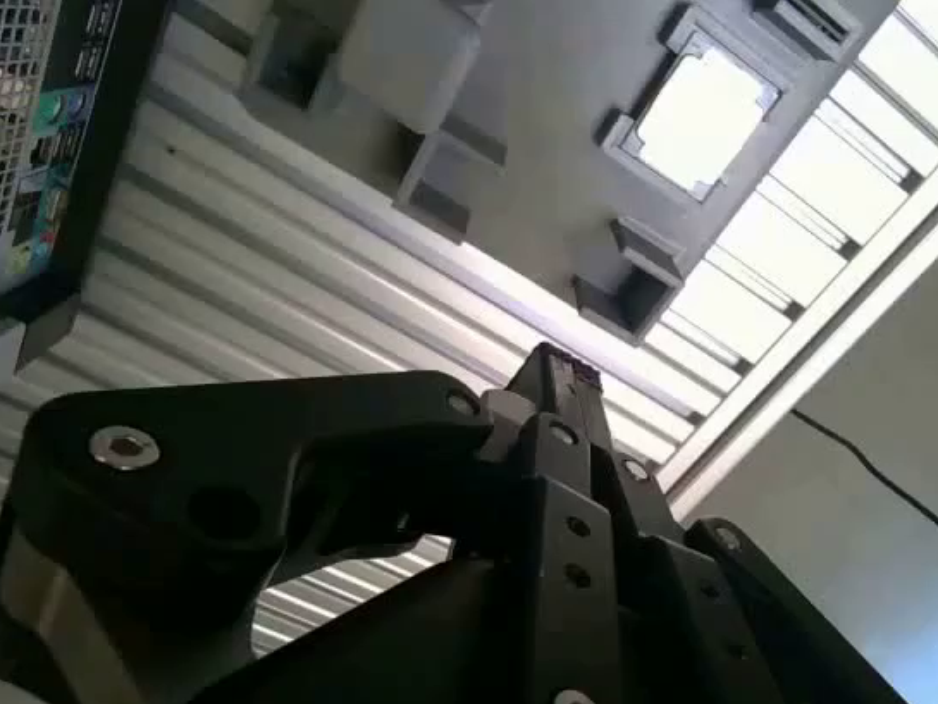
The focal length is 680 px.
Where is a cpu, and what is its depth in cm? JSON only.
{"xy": [699, 116], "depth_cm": 28.5}
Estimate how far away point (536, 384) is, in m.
0.142
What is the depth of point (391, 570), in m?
0.447
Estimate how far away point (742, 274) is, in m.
0.346
